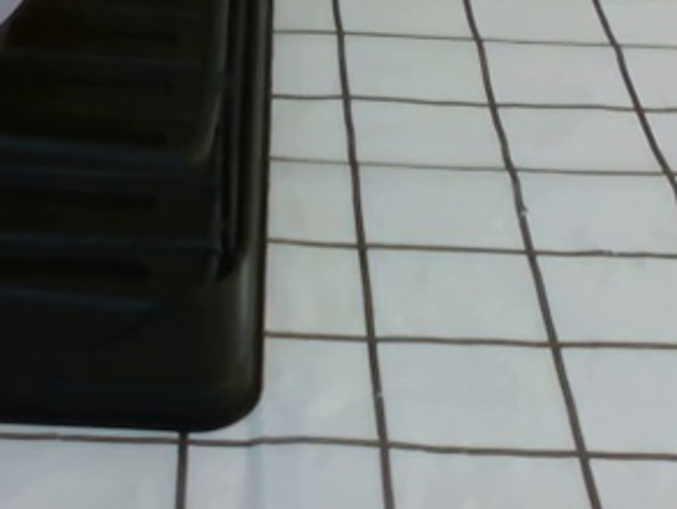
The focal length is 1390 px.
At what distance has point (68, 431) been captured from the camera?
364 millimetres

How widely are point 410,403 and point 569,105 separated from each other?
168 mm

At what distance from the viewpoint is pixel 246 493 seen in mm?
354

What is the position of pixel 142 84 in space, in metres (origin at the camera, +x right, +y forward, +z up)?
(-0.068, 0.482, 0.059)

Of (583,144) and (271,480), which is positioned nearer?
(271,480)

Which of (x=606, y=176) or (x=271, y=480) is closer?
(x=271, y=480)

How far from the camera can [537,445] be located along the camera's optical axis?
37.6cm

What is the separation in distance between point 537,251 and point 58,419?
6.40 inches

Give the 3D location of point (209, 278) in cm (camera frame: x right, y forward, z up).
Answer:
(-3.3, 35.6, -0.6)

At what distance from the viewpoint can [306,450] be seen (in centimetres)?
36.6

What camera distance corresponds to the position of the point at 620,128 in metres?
0.498

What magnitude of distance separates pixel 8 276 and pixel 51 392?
0.033 meters

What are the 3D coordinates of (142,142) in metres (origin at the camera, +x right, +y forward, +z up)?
(-0.065, 0.459, 0.037)

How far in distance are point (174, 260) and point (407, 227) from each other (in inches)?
3.87

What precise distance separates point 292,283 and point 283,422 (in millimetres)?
57

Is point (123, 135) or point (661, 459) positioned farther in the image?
point (123, 135)

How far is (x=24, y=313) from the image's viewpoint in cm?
35.2

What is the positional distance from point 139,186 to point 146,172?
3.5 centimetres

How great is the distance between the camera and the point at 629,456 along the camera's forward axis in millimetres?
377

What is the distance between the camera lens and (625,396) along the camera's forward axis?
1.291 feet

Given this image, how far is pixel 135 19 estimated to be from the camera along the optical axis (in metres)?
0.510
